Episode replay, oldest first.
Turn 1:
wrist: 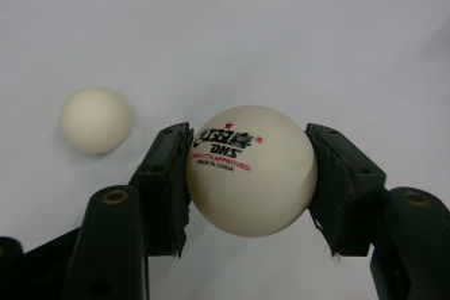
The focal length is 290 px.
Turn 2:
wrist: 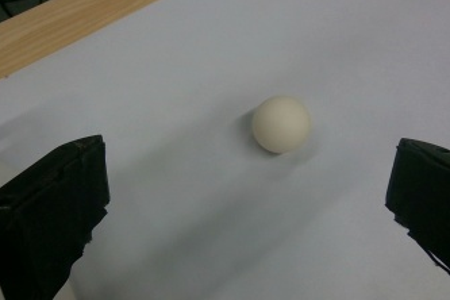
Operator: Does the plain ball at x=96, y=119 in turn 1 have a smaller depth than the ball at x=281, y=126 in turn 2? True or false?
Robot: True
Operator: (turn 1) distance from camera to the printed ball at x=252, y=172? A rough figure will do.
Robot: Around 7 centimetres
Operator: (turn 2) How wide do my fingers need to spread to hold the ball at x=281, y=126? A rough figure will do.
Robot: Around 4 centimetres
